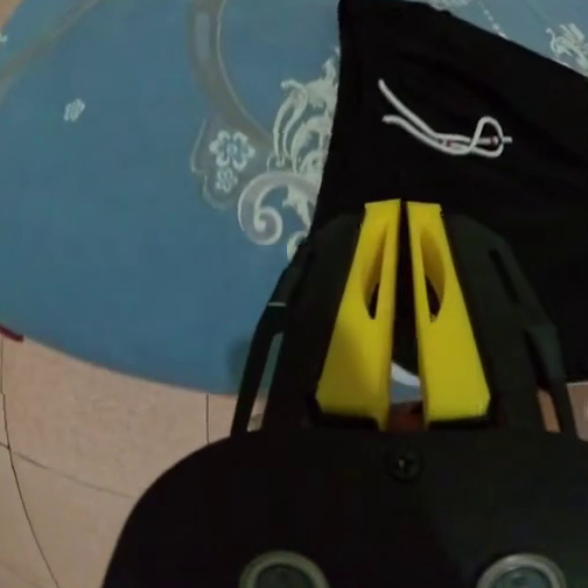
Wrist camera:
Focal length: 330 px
Input: Looking at this photo, what's the depth of the spot at (347, 86)?
Output: 10.9 inches
Input: Looking at this photo, what's the depth of the spot at (352, 25)?
Output: 10.8 inches
Input: From where this photo was taken, how far away is the spot at (291, 190)?
Output: 10.9 inches
Input: Depth reading at the spot at (349, 202)?
Output: 10.3 inches
Input: How far would I have to move to get from the spot at (347, 86) to the spot at (261, 96) in a straight line?
Output: 3.3 inches
Input: What's the camera's distance to the spot at (261, 96)?
Output: 11.1 inches
Input: Range to the spot at (436, 42)?
Output: 10.8 inches
Input: Depth reading at the spot at (205, 299)?
Output: 10.3 inches
